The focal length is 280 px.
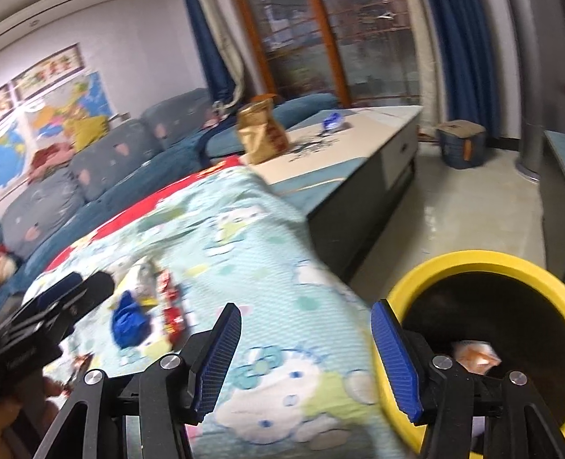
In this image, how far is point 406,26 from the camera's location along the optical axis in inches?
62.03

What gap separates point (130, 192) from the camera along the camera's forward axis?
1.902 meters

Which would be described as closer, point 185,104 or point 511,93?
point 511,93

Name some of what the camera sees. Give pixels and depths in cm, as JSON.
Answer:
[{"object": "red wrapper", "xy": [171, 312], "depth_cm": 27.7}, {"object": "yellow-rimmed bin", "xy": [495, 263], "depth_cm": 26.4}, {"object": "coffee table", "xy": [370, 138], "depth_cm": 102.5}, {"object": "brown paper bag", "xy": [260, 131], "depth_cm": 107.5}, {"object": "crumpled orange-white scrap", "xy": [477, 357], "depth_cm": 29.1}]

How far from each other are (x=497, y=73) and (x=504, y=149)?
564 mm

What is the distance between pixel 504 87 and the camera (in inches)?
47.27

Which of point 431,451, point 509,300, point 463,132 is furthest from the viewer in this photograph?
point 463,132

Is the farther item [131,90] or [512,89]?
[131,90]

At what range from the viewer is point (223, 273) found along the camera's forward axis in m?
0.336

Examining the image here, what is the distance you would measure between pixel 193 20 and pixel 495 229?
3.172m

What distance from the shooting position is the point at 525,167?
1.138m

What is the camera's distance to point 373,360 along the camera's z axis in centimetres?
20.4

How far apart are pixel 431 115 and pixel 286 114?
1033 mm

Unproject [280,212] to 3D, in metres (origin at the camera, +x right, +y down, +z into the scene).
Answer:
(-0.003, -0.026, 0.431)

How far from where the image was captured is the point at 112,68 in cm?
229.7

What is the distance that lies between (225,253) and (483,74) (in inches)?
74.73

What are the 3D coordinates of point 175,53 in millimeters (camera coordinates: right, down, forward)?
(-1406, -2267, 2814)

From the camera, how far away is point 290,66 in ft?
8.100
